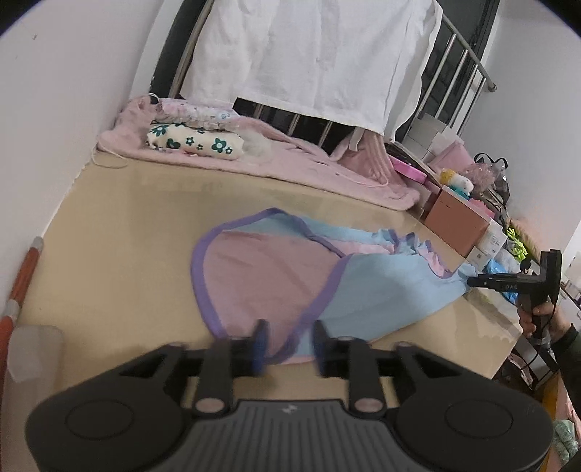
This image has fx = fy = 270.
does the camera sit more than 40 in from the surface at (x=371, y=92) No.
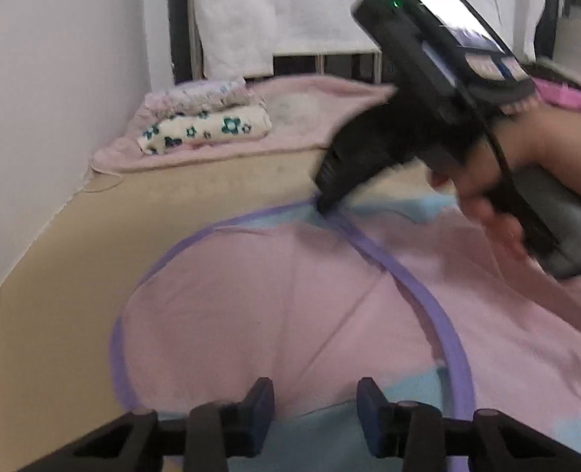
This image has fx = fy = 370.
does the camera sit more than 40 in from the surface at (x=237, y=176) No.
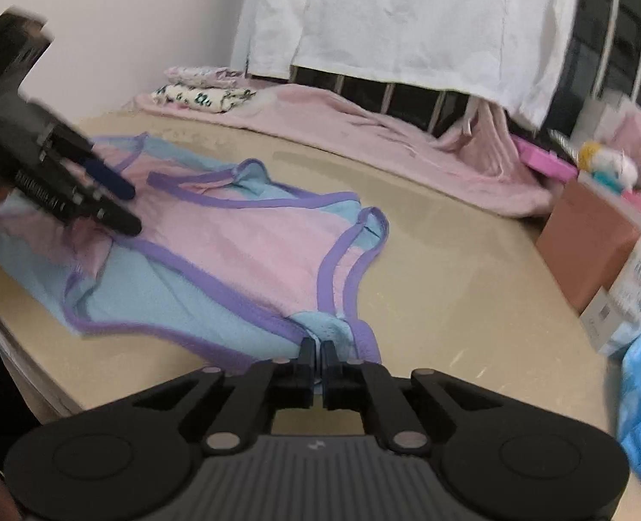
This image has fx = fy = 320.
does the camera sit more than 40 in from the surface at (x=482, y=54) No.
